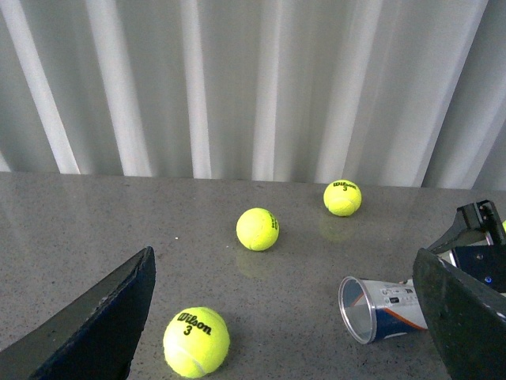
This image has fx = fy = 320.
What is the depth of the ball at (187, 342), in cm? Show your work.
Actual span ≈ 6.9 cm
Edge pixels: (163, 342), (230, 342)
Span in pixels = 230 - 163 = 67 px
Distance from the camera = focal length · actual span / span in pixels = 320 · 6.9 / 67 = 33.0 cm
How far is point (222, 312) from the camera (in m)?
0.405
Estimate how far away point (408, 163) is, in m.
0.687
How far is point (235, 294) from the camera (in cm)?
42.9
